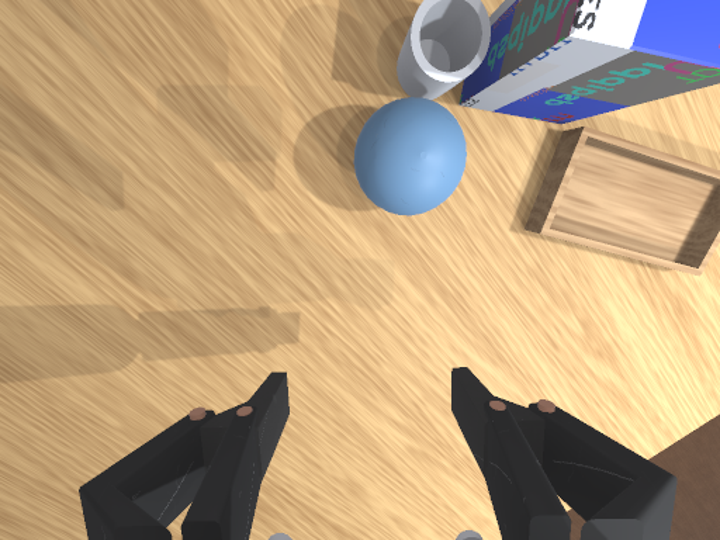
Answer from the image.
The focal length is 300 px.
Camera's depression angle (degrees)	73
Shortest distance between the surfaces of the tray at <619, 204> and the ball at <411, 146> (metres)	0.067
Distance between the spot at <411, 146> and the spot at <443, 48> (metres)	0.084
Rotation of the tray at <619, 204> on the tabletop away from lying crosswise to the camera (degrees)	14
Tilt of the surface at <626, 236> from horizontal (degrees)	0
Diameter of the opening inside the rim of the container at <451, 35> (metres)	0.029
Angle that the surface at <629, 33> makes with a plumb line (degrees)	90
